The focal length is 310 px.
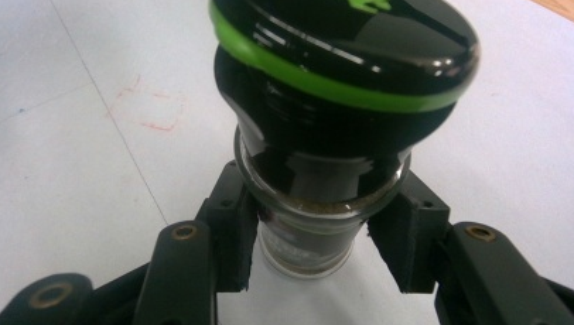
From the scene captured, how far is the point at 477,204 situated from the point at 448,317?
0.333ft

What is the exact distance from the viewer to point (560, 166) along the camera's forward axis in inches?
6.21

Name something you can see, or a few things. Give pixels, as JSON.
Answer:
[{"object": "small glass jar", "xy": [318, 228]}]

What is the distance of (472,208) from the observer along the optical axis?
0.147 m

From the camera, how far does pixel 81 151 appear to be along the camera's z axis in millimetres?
163

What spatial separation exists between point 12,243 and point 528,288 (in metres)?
0.188

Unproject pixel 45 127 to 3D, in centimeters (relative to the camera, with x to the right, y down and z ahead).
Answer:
(-13.6, -2.0, 17.1)

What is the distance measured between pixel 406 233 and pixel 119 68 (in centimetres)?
19.7

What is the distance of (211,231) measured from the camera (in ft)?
0.229

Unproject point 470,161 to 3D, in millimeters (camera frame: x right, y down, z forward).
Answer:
(95, 0, 160)

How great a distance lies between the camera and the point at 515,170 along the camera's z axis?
15.7 cm

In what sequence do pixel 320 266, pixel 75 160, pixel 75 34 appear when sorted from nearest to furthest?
pixel 320 266, pixel 75 160, pixel 75 34

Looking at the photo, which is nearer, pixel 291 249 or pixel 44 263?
pixel 291 249

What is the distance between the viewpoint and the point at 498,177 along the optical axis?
155 millimetres

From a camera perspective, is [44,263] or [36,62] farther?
[36,62]

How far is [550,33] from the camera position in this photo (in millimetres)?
209

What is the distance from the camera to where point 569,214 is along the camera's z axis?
0.145 m

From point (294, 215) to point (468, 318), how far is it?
1.58 inches
